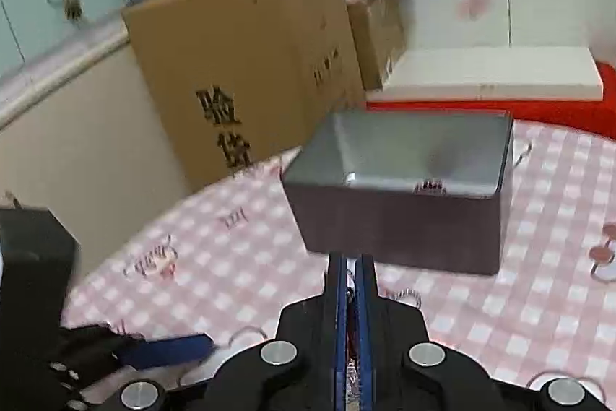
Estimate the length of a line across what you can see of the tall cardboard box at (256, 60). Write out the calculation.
Actual span ≈ 52.6 cm
Edges: (154, 100), (349, 25)
Span in pixels = √((349 - 154)² + (100 - 25)²) = 209 px
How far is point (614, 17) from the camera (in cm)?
119.4
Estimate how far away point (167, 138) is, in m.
1.147
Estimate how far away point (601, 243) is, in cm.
26.7
